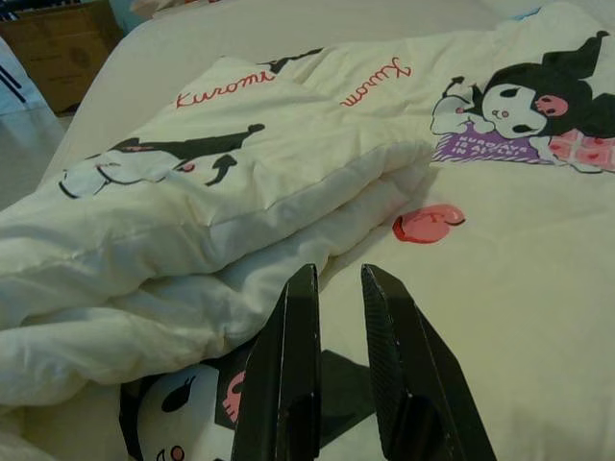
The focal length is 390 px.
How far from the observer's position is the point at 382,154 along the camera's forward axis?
37.6cm

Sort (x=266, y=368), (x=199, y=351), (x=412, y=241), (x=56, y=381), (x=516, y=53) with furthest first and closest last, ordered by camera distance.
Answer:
1. (x=516, y=53)
2. (x=412, y=241)
3. (x=199, y=351)
4. (x=56, y=381)
5. (x=266, y=368)

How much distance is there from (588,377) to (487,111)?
0.359 metres

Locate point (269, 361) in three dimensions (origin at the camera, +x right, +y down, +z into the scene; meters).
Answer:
(-0.009, 0.025, 0.075)

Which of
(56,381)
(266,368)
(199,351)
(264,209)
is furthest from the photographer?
(264,209)

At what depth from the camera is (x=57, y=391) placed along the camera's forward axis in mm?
205

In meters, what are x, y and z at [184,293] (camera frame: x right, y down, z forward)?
(-0.098, 0.046, 0.292)

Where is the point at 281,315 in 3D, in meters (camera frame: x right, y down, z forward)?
(-0.007, 0.018, 0.085)

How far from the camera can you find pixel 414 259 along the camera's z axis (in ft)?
1.181

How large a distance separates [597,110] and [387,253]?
308mm

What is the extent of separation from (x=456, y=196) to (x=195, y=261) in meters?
0.271

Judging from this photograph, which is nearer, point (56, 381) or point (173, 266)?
point (56, 381)

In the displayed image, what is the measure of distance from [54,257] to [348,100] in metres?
0.452

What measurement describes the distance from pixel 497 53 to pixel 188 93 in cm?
45.6

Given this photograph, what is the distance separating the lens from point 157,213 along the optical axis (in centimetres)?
27.6

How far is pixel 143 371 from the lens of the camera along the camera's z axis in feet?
0.808

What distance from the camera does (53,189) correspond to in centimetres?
28.5

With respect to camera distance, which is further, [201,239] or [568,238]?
[568,238]

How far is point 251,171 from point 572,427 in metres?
0.287

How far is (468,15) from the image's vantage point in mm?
831

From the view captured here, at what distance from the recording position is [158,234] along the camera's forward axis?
0.895 feet

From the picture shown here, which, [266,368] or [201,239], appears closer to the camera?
[266,368]

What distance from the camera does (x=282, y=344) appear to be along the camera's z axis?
0.254 feet
